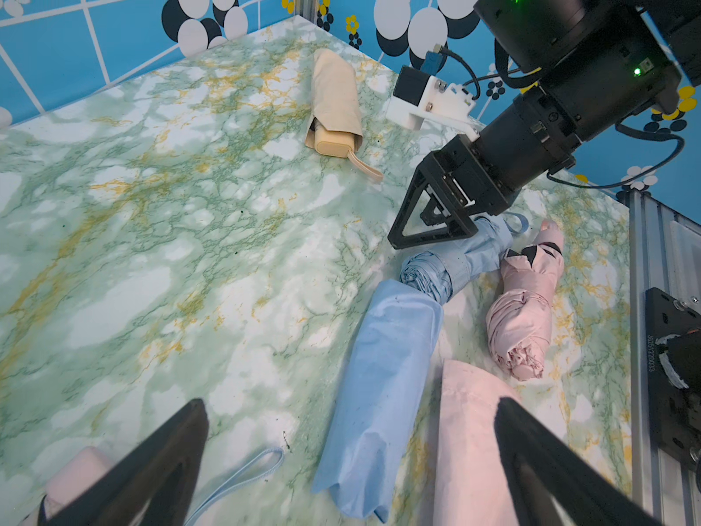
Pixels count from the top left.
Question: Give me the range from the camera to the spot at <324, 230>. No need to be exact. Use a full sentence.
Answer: Measured from the camera, the spot at <324, 230> is 34 centimetres away.

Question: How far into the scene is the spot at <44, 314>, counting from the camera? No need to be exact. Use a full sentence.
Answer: Looking through the camera, the spot at <44, 314> is about 24 centimetres away.

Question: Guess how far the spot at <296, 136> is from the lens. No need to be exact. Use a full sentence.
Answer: The distance from the camera to the spot at <296, 136> comes out to 41 centimetres.

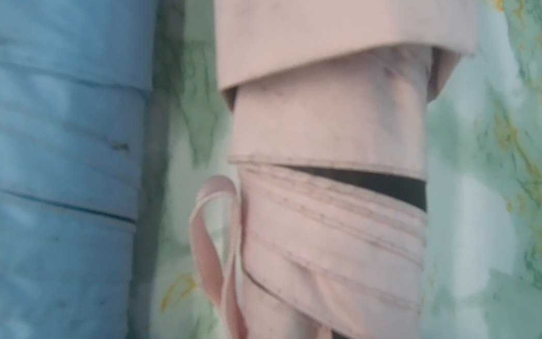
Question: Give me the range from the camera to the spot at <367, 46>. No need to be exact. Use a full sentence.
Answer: Measured from the camera, the spot at <367, 46> is 6 centimetres away.

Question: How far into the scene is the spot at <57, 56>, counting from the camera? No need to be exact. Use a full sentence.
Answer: Looking through the camera, the spot at <57, 56> is about 8 centimetres away.

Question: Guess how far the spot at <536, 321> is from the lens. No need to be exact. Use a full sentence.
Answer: The distance from the camera to the spot at <536, 321> comes out to 10 centimetres.

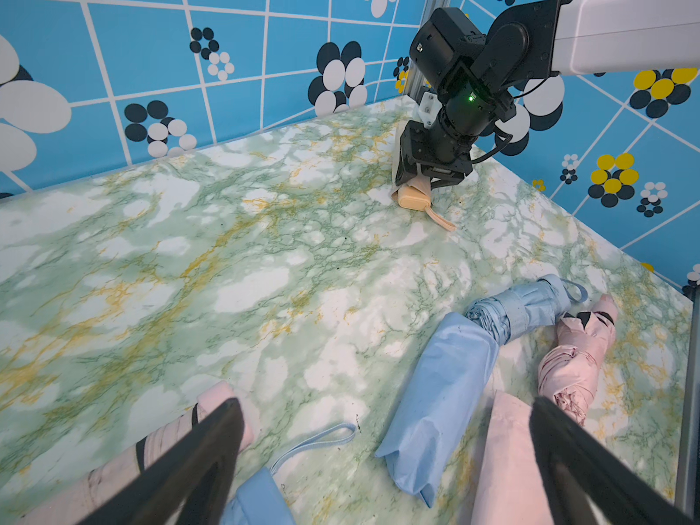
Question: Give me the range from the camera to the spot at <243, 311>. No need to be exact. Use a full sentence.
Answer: Measured from the camera, the spot at <243, 311> is 34 centimetres away.

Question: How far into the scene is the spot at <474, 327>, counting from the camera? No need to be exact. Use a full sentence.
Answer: Looking through the camera, the spot at <474, 327> is about 33 centimetres away.

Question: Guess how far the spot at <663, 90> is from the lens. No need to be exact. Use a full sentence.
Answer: The distance from the camera to the spot at <663, 90> comes out to 42 centimetres.

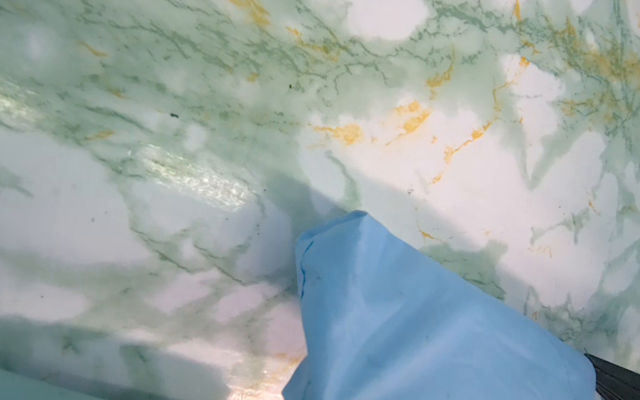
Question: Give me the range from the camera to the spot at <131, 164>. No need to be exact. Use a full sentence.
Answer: Measured from the camera, the spot at <131, 164> is 12 centimetres away.

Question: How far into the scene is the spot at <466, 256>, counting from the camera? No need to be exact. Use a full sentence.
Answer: Looking through the camera, the spot at <466, 256> is about 20 centimetres away.

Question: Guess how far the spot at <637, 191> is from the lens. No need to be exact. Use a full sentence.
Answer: The distance from the camera to the spot at <637, 191> comes out to 27 centimetres.

